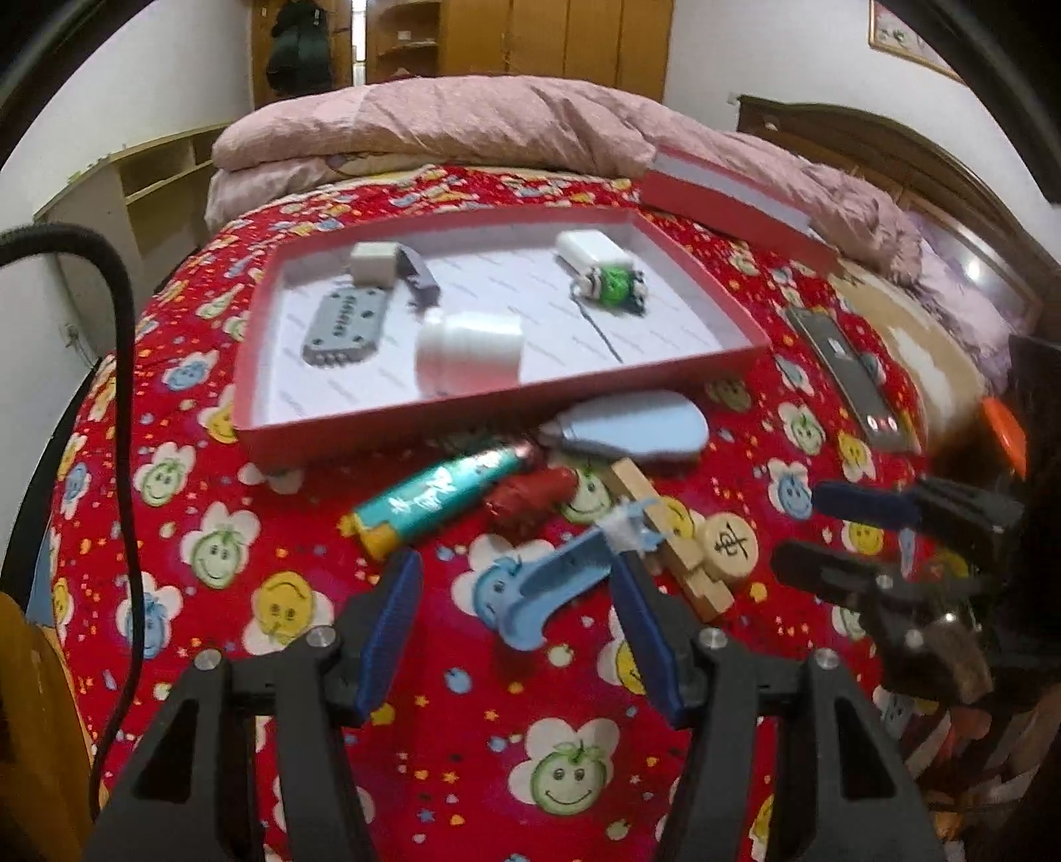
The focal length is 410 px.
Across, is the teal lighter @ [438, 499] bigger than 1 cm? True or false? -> true
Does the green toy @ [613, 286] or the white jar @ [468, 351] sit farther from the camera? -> The green toy is deeper.
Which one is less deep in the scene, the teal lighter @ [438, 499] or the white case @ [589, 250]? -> Pretty sure it's the teal lighter.
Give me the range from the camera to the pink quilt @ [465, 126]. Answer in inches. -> Somewhere near 22.3 in.
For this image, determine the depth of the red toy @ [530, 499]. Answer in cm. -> Its depth is about 15.2 cm.
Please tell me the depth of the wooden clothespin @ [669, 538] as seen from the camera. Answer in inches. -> 5.8 in, roughly.
